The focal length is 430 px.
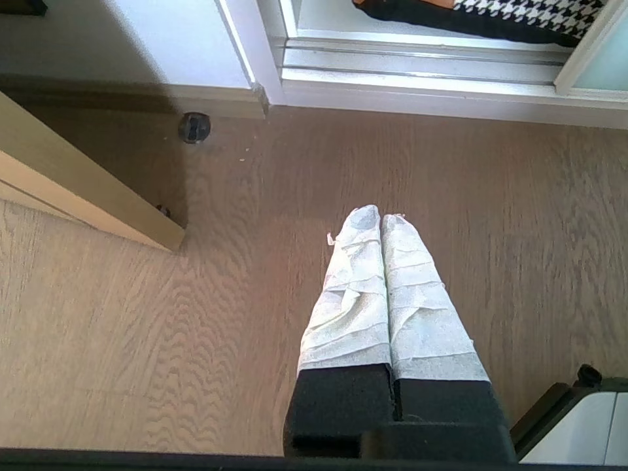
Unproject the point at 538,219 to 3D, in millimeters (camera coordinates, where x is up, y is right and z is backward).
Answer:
(28, 393, -726)

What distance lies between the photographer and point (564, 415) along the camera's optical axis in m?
0.41

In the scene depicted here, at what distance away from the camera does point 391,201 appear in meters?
0.76

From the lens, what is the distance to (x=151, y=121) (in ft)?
2.78

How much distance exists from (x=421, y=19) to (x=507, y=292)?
18.91 inches

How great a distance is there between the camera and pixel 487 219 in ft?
2.41

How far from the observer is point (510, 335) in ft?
2.22

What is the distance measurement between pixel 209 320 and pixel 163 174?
291mm

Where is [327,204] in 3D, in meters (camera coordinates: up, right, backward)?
(0.056, 0.025, -0.769)

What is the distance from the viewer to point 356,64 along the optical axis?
763 millimetres

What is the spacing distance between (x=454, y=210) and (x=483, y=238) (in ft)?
0.23

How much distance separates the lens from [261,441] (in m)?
0.67

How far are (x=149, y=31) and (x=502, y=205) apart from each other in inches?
25.13

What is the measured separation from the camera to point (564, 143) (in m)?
0.76

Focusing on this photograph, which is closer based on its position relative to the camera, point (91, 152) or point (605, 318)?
point (605, 318)

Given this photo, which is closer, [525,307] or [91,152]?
[525,307]

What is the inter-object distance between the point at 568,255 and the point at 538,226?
6.9cm

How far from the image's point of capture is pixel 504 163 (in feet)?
2.49

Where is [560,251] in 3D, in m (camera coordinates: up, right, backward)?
(-0.027, 0.422, -0.707)

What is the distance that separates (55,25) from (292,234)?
481 millimetres
